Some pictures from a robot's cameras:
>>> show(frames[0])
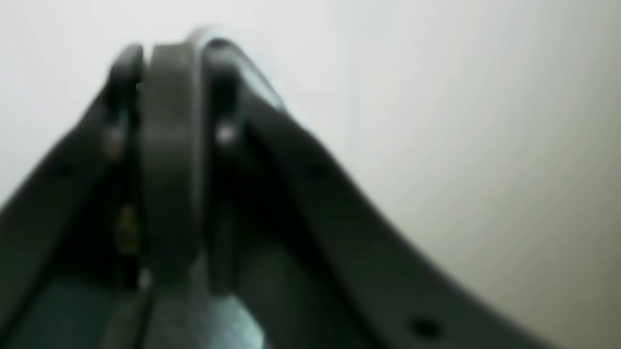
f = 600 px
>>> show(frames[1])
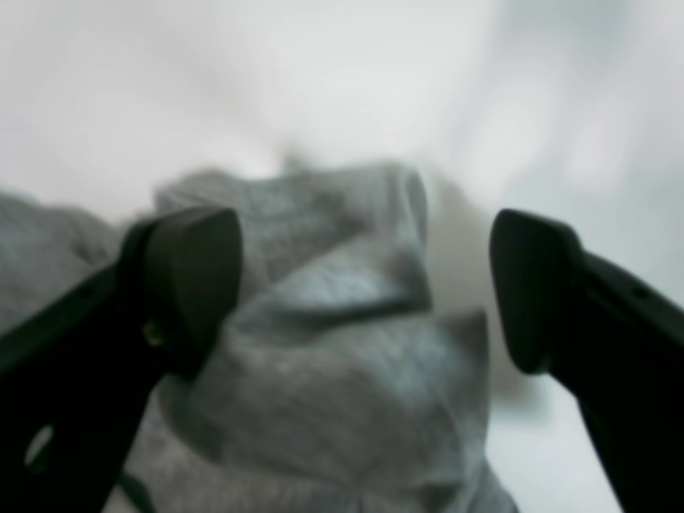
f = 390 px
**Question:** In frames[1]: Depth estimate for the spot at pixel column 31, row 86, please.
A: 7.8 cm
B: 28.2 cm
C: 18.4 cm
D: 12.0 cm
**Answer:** C

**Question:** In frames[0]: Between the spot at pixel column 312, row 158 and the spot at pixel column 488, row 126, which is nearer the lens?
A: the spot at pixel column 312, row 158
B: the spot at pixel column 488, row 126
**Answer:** A

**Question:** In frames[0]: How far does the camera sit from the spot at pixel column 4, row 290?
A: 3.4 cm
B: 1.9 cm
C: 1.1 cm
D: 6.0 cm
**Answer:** D

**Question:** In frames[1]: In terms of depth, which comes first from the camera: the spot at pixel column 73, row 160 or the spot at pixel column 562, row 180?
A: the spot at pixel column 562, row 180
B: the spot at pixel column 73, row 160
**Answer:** A

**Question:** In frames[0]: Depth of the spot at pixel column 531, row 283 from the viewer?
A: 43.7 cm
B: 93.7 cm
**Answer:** B

